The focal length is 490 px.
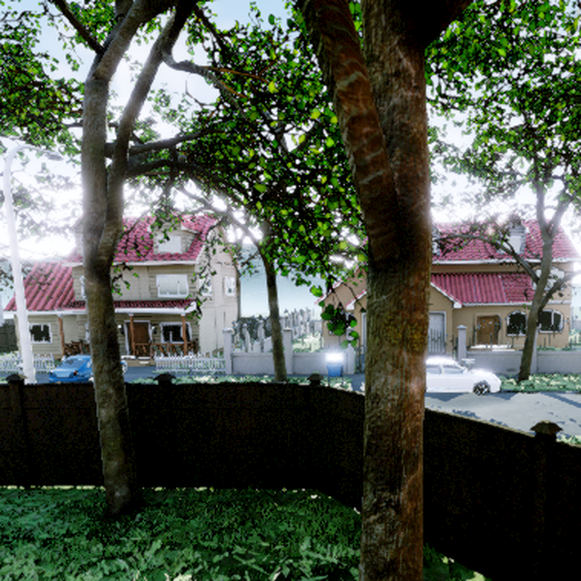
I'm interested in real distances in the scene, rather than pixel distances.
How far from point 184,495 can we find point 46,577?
335cm

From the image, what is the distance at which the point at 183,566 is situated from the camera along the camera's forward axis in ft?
24.6

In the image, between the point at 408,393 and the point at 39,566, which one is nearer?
the point at 408,393

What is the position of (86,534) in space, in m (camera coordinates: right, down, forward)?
(-3.67, 4.47, 8.93)

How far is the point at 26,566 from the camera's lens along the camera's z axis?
25.7 ft

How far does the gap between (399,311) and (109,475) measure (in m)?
8.58

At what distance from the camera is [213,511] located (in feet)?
30.9

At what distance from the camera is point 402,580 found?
2.99m

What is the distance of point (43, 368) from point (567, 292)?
1341 inches

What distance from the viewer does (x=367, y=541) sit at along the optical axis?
314cm

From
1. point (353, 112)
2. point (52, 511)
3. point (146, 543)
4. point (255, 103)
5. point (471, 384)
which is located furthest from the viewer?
point (471, 384)

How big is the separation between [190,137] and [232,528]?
7705 millimetres

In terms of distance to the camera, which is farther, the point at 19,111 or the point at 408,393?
the point at 19,111

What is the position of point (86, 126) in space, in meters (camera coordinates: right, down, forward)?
(-3.58, -2.84, 10.12)

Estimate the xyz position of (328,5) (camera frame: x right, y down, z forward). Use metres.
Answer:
(0.23, -1.49, 2.89)

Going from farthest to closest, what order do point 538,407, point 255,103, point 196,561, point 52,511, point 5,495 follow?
point 538,407 > point 5,495 > point 52,511 > point 196,561 > point 255,103

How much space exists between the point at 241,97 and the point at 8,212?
1113cm

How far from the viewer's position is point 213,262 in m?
35.8

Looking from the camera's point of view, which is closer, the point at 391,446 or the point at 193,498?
the point at 391,446

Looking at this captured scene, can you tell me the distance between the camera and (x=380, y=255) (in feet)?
10.7

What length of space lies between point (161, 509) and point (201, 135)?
7.74 meters

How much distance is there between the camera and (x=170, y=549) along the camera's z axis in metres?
8.03

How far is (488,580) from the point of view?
672 centimetres
